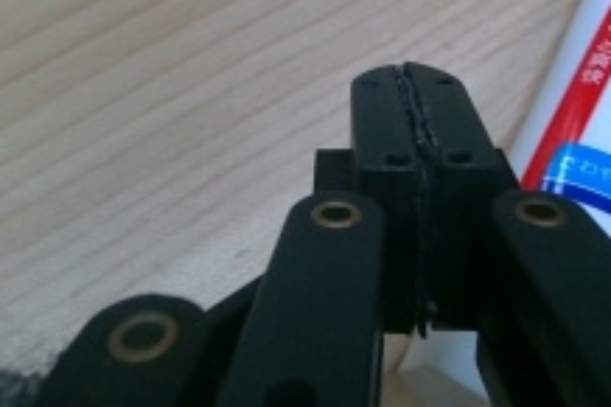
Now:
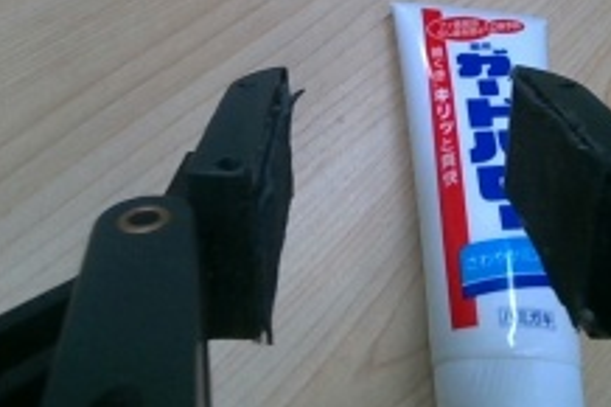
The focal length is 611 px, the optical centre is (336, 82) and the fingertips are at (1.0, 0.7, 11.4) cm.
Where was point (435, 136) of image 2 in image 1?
[598, 33]
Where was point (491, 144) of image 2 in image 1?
out of view
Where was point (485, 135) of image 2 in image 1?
out of view
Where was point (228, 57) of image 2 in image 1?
out of view
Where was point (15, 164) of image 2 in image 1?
[47, 55]
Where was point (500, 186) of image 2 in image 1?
out of view
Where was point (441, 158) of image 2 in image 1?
[592, 55]
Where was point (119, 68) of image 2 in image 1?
out of view
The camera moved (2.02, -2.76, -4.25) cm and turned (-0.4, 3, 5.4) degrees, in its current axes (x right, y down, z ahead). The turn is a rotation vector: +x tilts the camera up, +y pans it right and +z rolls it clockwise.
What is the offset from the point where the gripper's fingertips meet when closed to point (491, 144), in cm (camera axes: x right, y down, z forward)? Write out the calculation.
Match in image 1: out of view, so can't triangulate
Depth by eye ≈ 19.0 cm
Right of the camera = (x − centre x) × depth ÷ focal length = (491 − 336) × 19.0 ÷ 611 = 4.8 cm
Down from the camera = (y − centre y) × depth ÷ focal length = (144 − 82) × 19.0 ÷ 611 = 1.9 cm
Offset = (right, down, depth) − fingertips = (4.8, 1.9, 19.0) − (1.0, 0.7, 11.4) = (3.8, 1.2, 7.6) cm
Between the fingers? no
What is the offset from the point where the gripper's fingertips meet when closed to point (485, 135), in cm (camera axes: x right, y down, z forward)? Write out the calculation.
Match in image 1: out of view, so can't triangulate
Depth by eye ≈ 19.1 cm
Right of the camera = (x − centre x) × depth ÷ focal length = (485 − 336) × 19.1 ÷ 611 = 4.7 cm
Down from the camera = (y − centre y) × depth ÷ focal length = (135 − 82) × 19.1 ÷ 611 = 1.7 cm
Offset = (right, down, depth) − fingertips = (4.7, 1.7, 19.1) − (1.0, 0.7, 11.4) = (3.7, 1.0, 7.7) cm
Between the fingers? no
